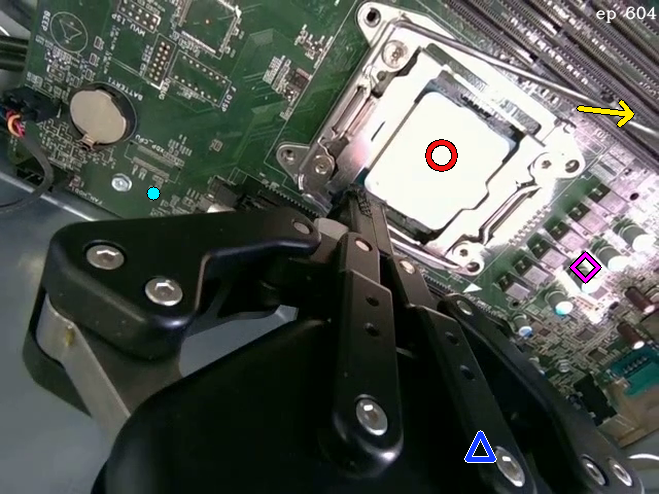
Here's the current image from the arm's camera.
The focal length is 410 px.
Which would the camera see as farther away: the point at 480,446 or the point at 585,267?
the point at 585,267
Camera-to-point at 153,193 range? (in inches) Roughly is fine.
approx. 7 inches
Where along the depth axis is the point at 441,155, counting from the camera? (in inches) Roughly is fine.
approx. 6 inches
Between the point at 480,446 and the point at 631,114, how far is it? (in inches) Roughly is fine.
approx. 6 inches
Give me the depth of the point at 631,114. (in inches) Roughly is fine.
approx. 6 inches
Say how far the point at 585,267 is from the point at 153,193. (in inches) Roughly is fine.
approx. 8 inches
